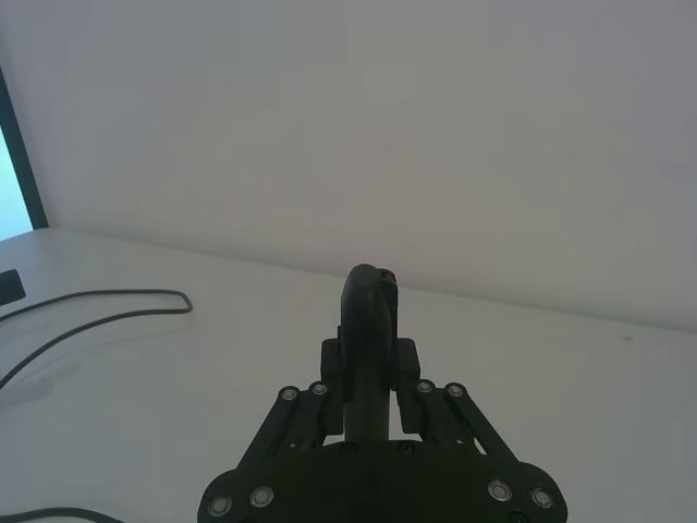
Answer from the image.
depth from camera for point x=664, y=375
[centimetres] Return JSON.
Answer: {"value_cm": 42.2}
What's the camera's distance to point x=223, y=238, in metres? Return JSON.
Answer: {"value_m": 0.694}
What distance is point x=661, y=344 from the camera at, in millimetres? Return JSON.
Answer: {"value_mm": 475}
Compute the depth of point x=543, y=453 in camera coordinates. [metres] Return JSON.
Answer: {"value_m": 0.326}
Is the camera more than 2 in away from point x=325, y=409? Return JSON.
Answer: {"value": true}
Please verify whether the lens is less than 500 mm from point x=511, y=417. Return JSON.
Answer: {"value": true}
